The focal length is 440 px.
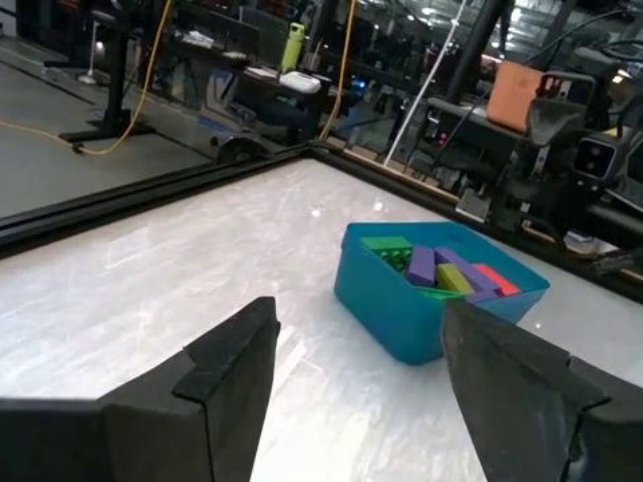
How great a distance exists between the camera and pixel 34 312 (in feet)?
0.93

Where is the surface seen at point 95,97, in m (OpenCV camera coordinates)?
(-2.024, -1.289, 3.816)

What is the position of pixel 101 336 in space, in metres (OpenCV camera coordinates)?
(-0.147, 0.064, 0.282)

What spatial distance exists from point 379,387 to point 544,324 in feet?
0.96

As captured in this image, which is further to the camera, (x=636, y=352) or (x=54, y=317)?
(x=636, y=352)

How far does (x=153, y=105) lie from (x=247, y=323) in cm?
431.9

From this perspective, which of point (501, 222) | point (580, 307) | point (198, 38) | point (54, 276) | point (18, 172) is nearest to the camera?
point (54, 276)

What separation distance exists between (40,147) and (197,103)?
1.49 meters

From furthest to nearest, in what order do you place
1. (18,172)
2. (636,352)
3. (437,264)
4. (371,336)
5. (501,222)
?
(18,172) → (501,222) → (636,352) → (437,264) → (371,336)

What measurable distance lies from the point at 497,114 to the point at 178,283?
0.94m

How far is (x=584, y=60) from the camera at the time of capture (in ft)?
1.74

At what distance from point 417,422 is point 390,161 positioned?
0.70 meters

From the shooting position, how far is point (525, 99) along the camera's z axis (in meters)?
0.99

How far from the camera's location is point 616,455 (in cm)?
5.2

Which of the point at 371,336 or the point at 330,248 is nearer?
the point at 371,336

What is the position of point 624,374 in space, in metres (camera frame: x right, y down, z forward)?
(0.327, 0.144, 0.471)

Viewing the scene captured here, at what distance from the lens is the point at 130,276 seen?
345 mm

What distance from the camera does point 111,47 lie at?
2.85 metres

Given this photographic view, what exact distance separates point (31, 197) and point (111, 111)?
132.2 cm

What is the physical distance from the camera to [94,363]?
26.2cm

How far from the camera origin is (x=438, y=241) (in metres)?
0.50

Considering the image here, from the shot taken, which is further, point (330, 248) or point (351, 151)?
point (351, 151)

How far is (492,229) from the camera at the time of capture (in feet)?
2.43
